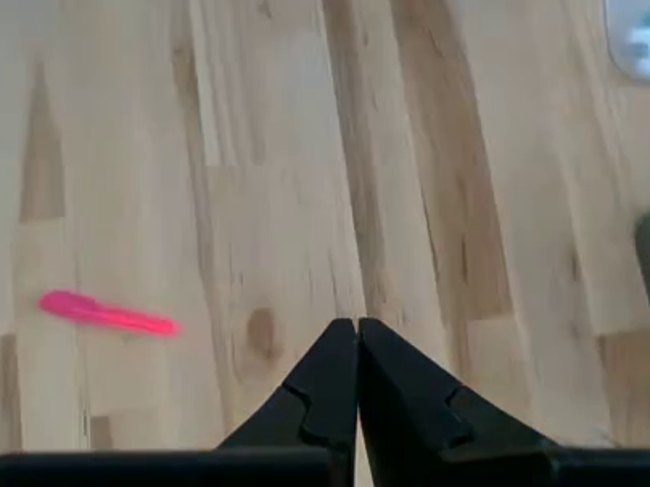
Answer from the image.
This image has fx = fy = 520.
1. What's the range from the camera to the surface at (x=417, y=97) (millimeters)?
roughly 334 mm
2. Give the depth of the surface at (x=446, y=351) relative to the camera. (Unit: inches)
roughly 12.3 in
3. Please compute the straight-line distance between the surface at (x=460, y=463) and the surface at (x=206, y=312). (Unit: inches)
roughly 11.1 in
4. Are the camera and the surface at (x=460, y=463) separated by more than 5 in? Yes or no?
no
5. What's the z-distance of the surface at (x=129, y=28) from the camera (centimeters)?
roughly 34.6 cm
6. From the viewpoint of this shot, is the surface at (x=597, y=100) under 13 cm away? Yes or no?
no
